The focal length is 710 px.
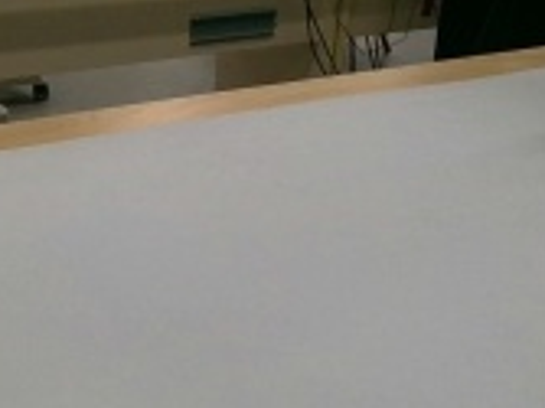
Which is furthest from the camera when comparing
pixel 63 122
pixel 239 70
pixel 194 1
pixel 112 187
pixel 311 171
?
pixel 239 70

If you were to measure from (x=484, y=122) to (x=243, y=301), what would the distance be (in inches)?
10.21

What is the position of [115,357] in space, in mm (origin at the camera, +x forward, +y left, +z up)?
(247, 56, -55)

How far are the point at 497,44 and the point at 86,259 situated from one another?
59.91 inches

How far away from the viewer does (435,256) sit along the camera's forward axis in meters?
0.328

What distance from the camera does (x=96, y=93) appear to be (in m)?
1.774

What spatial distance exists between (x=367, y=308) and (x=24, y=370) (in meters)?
0.135

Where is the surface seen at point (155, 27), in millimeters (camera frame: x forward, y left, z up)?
(1520, 254, 375)

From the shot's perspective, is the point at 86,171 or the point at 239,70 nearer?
the point at 86,171

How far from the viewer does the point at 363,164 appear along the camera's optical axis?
0.411m

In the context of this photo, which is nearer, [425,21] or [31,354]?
[31,354]

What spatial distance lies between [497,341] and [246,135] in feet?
0.697

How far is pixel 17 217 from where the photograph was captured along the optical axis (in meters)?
0.330

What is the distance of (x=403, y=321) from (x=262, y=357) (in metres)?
0.060

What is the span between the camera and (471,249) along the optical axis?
1.102ft

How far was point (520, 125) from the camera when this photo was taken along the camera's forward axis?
18.90 inches

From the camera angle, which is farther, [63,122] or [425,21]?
[425,21]

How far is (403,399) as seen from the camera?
9.52 inches

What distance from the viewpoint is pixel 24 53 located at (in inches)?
54.98

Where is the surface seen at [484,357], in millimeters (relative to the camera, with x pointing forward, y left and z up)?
(266, -75, -56)

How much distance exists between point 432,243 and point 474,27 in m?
1.482

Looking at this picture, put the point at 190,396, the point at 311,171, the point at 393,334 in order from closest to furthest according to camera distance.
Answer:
the point at 190,396
the point at 393,334
the point at 311,171

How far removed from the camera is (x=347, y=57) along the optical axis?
1807 mm
